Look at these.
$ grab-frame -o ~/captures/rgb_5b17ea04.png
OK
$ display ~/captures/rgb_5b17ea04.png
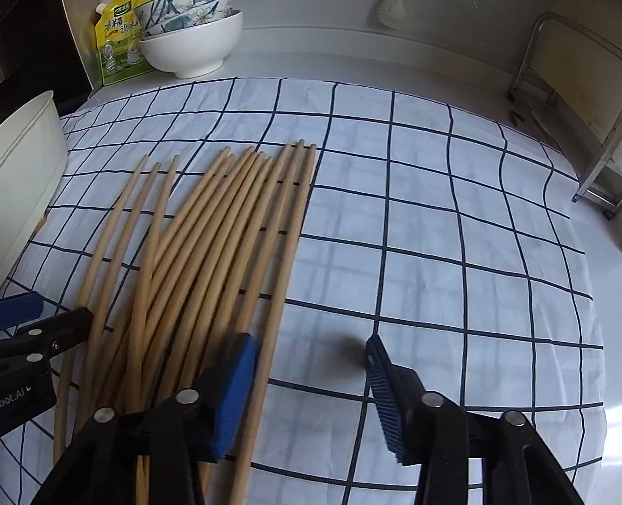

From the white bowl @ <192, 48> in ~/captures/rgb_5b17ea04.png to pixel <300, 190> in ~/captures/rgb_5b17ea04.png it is 24.7 centimetres.
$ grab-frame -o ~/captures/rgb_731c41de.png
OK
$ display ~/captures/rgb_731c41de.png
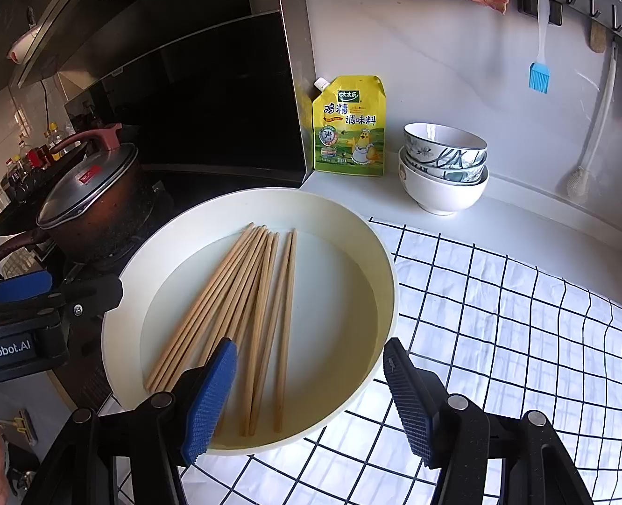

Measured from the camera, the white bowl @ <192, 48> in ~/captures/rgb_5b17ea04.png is 24.6 centimetres away.
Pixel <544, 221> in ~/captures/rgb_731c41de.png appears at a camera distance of 37.6 centimetres.
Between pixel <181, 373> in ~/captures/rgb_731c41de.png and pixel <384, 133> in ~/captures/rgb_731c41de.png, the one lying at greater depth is pixel <384, 133> in ~/captures/rgb_731c41de.png.
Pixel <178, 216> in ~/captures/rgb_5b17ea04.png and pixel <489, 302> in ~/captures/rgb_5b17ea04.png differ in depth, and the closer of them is pixel <489, 302> in ~/captures/rgb_5b17ea04.png.
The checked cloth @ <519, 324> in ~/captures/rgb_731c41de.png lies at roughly 26.1 centimetres from the camera.
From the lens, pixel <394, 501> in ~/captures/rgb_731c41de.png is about 16.4 centimetres away.
